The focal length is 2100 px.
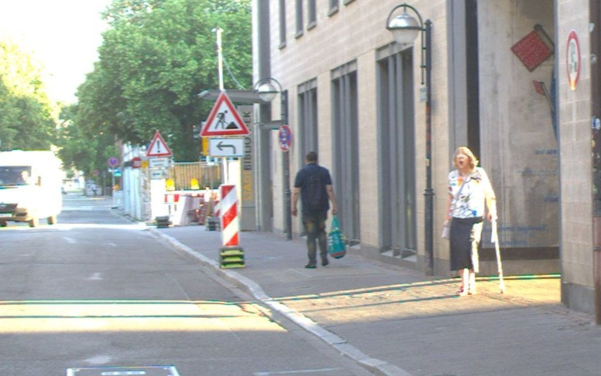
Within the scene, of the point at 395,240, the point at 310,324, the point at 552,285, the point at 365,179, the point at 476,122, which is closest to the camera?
the point at 310,324

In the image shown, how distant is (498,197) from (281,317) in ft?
9.94

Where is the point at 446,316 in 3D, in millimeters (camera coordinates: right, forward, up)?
(1477, 21198, -1286)

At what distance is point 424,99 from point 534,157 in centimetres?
493

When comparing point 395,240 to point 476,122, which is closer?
point 476,122

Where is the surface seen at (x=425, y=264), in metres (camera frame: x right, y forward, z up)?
(1.85, 30.98, -1.13)

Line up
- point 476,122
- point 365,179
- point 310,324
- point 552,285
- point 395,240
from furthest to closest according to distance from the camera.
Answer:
point 365,179 → point 395,240 → point 476,122 → point 552,285 → point 310,324

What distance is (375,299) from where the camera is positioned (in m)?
24.9

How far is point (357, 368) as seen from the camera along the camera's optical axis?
17.1 metres

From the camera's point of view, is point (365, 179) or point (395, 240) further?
point (365, 179)

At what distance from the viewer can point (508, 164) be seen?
27.7m

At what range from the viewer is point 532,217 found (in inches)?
1090

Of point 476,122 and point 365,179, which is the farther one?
point 365,179

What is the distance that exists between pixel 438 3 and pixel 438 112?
152 centimetres

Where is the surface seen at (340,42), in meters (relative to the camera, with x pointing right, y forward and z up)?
(0.77, 41.06, 2.82)

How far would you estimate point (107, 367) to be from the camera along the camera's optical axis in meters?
17.2

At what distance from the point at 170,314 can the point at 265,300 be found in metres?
3.22

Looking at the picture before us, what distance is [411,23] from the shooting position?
28.3 metres

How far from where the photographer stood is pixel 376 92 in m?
35.9

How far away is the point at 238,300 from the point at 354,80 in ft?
45.1

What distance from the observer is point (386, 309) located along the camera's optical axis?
23.3 m

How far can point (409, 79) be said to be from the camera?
1285 inches

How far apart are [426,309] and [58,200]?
153ft
